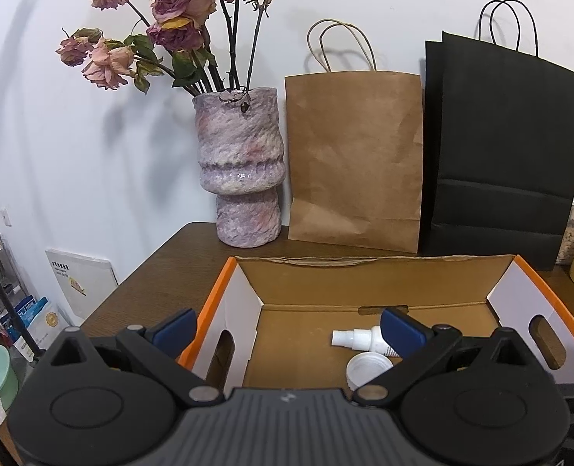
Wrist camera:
The spot at pixel x=445, y=318 is at a depth of 28.3 cm.
Seen from the camera, the spot at pixel x=278, y=72 lies at a depth of 42.9 cm.
The Euclidean distance from the spot at pixel x=278, y=72 to the spot at pixel x=425, y=449 measures 50.0 cm.
From the lens, the spot at pixel x=141, y=49 is about 33.6 cm away.
Relative to the camera, the spot at pixel x=478, y=38 sits at a depth of 31.1 cm.
